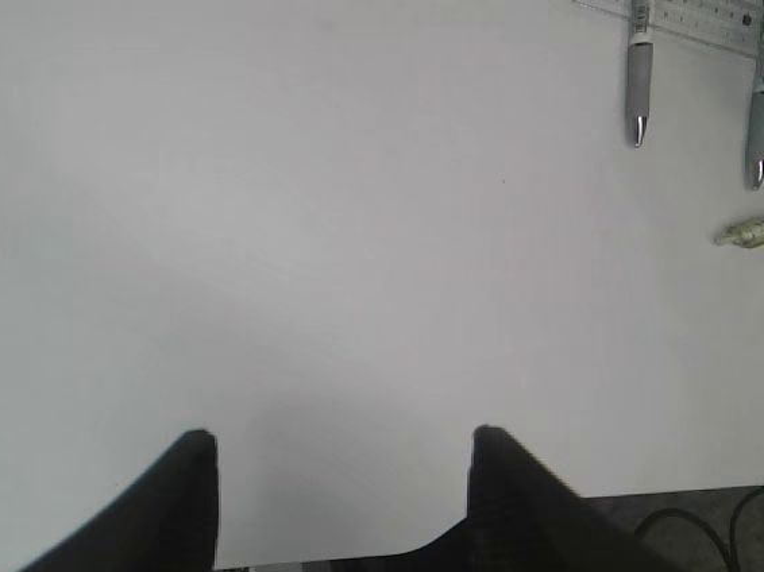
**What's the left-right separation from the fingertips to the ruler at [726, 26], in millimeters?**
219 millimeters right

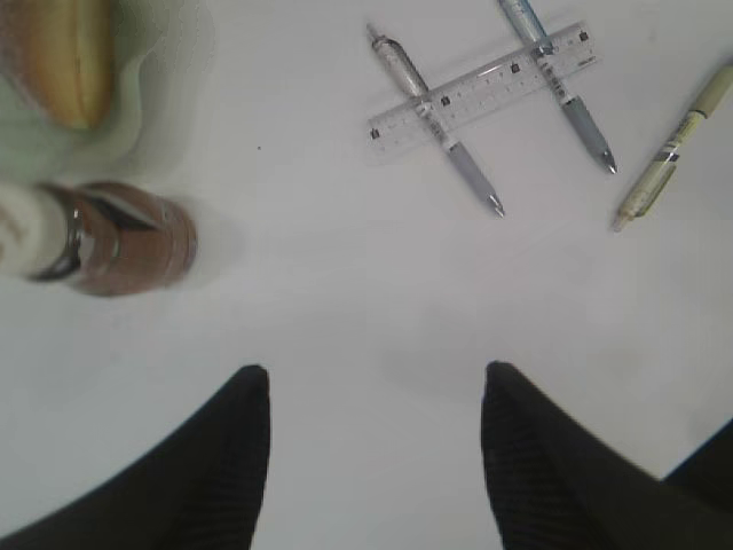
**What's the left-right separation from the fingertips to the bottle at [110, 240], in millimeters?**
112 millimeters left

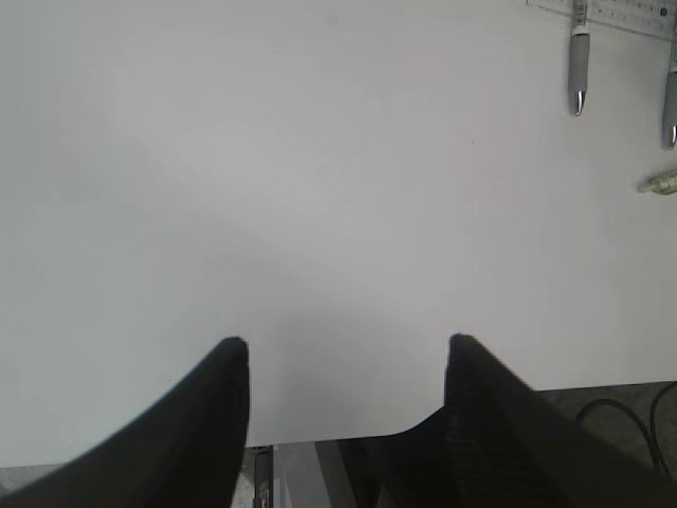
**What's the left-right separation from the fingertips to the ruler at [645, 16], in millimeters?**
217 millimeters right

